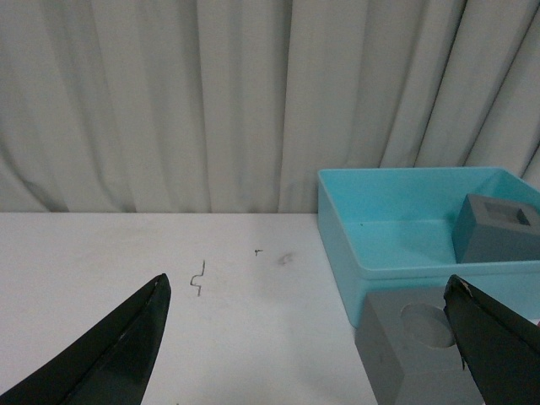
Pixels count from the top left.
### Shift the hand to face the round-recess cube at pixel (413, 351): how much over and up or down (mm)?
Right 113 mm; down 176 mm.

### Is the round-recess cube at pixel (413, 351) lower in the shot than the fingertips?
Yes.

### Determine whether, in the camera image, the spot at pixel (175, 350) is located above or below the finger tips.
Below.

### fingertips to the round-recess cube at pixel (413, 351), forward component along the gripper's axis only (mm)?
105 mm.

